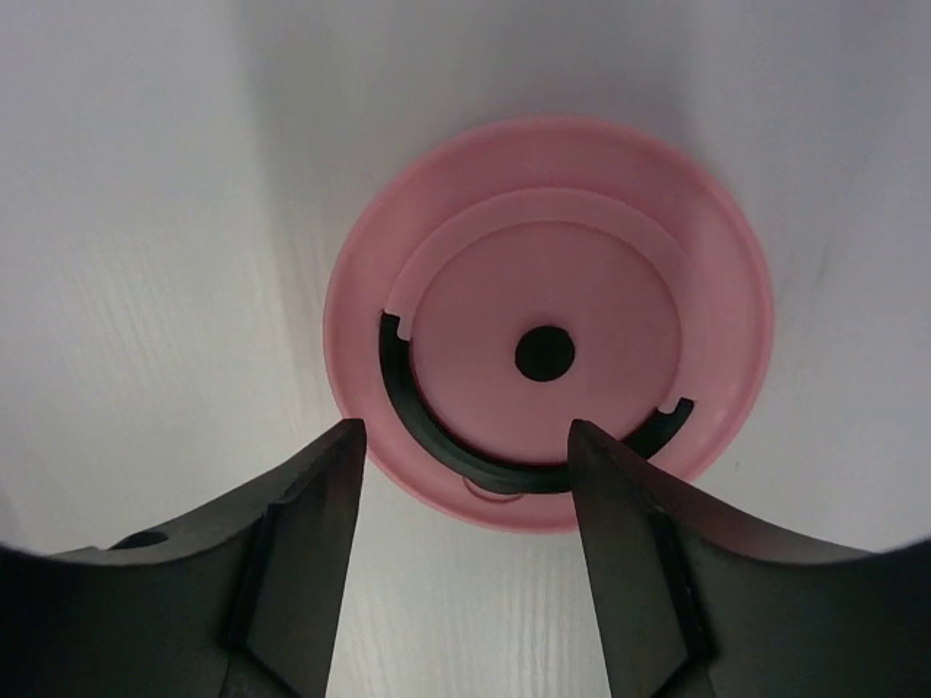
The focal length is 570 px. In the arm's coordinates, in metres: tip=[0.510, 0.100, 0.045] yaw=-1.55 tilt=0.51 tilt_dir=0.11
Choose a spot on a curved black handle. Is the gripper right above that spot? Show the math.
Curved black handle: pixel (499, 476)
Going straight down, the gripper lands at: (468, 401)
Error right in the image ≈ 0.009 m
Error up in the image ≈ -0.024 m
Image right, in the arm's axes = (cos(yaw), sin(yaw)) = (cos(-1.55), sin(-1.55)) = (0.021, -1.000)
Image up, in the arm's axes = (-sin(yaw), cos(yaw)) = (1.000, 0.021)
Move = error right × image right + error up × image up = 0.009 × (0.021, -1.000) + (-0.024) × (1.000, 0.021) = (-0.024, -0.010) m
Goal = tip + move = (0.510, 0.100) + (-0.024, -0.010) = (0.486, 0.090) m
Length of the move = √((-0.024)² + (-0.010)²) = 0.026 m
Lined up (within 0.02 m)? 0.026 ≥ 0.02, so no
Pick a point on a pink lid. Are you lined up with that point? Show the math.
Pink lid: pixel (568, 236)
Going straight down, the gripper lands at: (468, 401)
Error right in the image ≈ 0.027 m
Error up in the image ≈ 0.047 m
Image right, in the arm's axes = (cos(yaw), sin(yaw)) = (cos(-1.55), sin(-1.55)) = (0.021, -1.000)
Image up, in the arm's axes = (-sin(yaw), cos(yaw)) = (1.000, 0.021)
Move = error right × image right + error up × image up = 0.027 × (0.021, -1.000) + 0.047 × (1.000, 0.021) = (0.048, -0.026) m
Goal = tip + move = (0.510, 0.100) + (0.048, -0.026) = (0.558, 0.074) m
Length of the move = √(0.048² + (-0.026)²) = 0.055 m
Lined up (within 0.02 m)? 0.055 ≥ 0.02, so no
